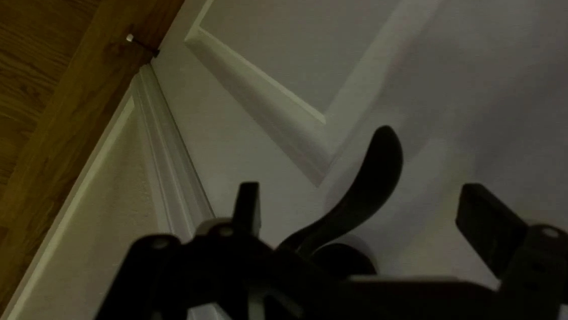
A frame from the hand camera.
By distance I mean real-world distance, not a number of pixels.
The distance of the spot at pixel (376,116) from the spot at pixel (291,193) is about 0.09 m.
The spot at pixel (363,142) and the spot at pixel (282,15) are 0.26 m apart.
The spot at pixel (61,223) has a depth from the camera of 0.98 m.
The z-distance from the camera to the spot at pixel (376,116) is 0.27 m.
In the comparison between the spot at pixel (363,142) and the spot at pixel (282,15), the closer to the camera is the spot at pixel (363,142).
